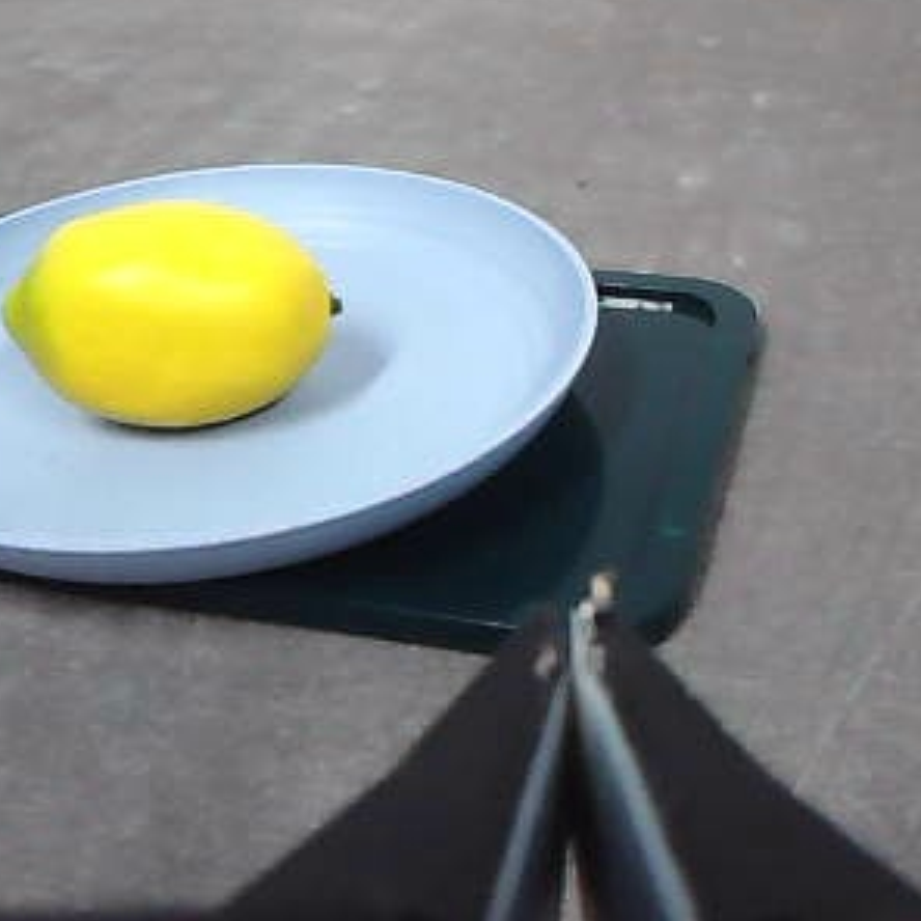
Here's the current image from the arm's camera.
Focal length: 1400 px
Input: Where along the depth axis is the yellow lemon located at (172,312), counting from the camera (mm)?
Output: 334 mm.
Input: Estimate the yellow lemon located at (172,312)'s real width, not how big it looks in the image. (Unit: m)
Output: 0.079 m.
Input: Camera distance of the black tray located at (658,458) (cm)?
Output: 35.5 cm.
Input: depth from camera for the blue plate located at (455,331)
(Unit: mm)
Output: 395 mm.
